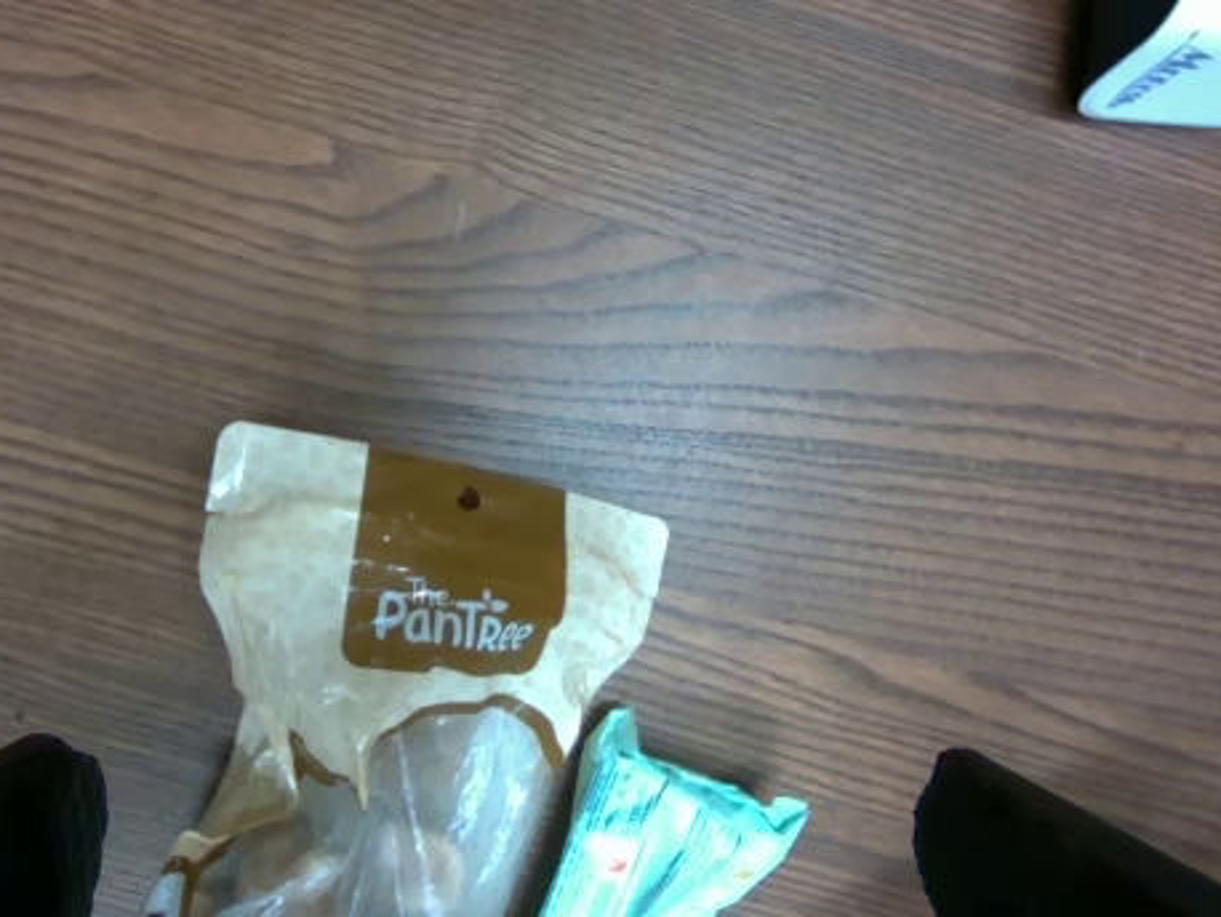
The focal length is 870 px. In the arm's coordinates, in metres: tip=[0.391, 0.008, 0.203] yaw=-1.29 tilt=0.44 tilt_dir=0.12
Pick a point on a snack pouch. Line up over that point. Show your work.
Snack pouch: pixel (430, 587)
Spot straight below the gripper: (458, 587)
Error right in the picture ≈ -0.008 m
Error up in the picture ≈ 0.000 m
Picture right, in the arm's axes = (cos(yaw), sin(yaw)) = (cos(-1.29), sin(-1.29)) = (0.277, -0.961)
Picture up, in the arm's axes = (-sin(yaw), cos(yaw)) = (0.961, 0.277)
Move = error right × picture right + error up × picture up = -0.008 × (0.277, -0.961) + 0.000 × (0.961, 0.277) = (-0.002, 0.008) m
Goal = tip + move = (0.391, 0.008) + (-0.002, 0.008) = (0.389, 0.016) m
Length of the move = √((-0.002)² + 0.008²) = 0.008 m
Lined up to begin with (within 0.02 m)? 0.008 < 0.02, so yes
